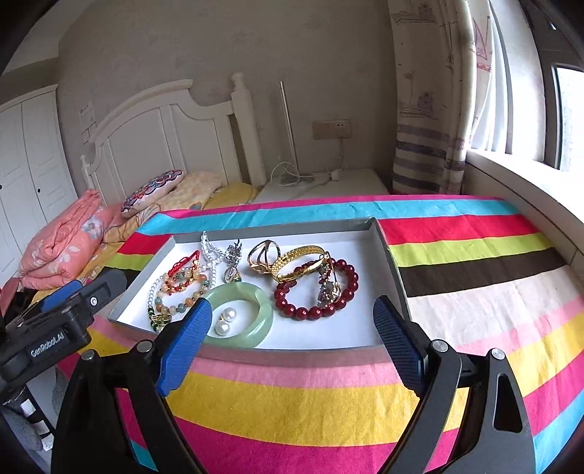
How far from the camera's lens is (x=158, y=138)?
988mm

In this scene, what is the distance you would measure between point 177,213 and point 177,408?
16.61 inches

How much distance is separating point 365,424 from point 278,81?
1.107 m

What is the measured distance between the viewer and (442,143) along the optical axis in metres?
0.549

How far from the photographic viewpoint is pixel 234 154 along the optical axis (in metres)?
1.009

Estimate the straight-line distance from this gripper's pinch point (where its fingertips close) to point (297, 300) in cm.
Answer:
7.9

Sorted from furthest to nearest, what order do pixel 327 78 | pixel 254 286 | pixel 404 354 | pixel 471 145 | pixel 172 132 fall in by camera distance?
pixel 172 132
pixel 327 78
pixel 471 145
pixel 254 286
pixel 404 354

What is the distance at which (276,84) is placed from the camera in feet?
2.729

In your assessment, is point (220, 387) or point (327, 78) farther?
point (327, 78)

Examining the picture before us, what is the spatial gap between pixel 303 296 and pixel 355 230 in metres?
0.109

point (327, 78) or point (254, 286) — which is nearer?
point (254, 286)

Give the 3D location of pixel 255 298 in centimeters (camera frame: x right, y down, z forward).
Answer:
(-3.5, 5.3, 20.1)

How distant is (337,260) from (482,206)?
30.9 centimetres

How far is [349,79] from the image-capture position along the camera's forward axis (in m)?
0.776

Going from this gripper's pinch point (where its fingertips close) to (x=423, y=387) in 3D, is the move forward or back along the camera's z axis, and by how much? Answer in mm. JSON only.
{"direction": "back", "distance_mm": 75}

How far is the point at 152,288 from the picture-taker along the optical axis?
0.239 metres

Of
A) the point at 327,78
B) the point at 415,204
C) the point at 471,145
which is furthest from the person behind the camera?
the point at 327,78

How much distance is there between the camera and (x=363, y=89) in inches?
31.16

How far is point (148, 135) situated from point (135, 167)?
25.2 centimetres

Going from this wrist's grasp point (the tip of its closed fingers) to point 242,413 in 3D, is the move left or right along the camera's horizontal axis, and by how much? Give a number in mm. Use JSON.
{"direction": "left", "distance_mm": 37}

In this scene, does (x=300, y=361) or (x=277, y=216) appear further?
(x=277, y=216)

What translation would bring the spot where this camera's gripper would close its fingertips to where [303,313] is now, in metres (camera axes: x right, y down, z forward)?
(0.007, 0.024, 0.053)

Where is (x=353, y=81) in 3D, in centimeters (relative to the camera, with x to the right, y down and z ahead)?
(26.2, -70.0, 77.8)

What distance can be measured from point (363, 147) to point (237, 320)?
3.196 feet

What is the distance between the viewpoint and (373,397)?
11.8 cm

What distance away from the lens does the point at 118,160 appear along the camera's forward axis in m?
1.085

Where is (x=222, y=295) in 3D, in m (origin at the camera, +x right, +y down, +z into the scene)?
(-0.071, 0.054, 0.210)
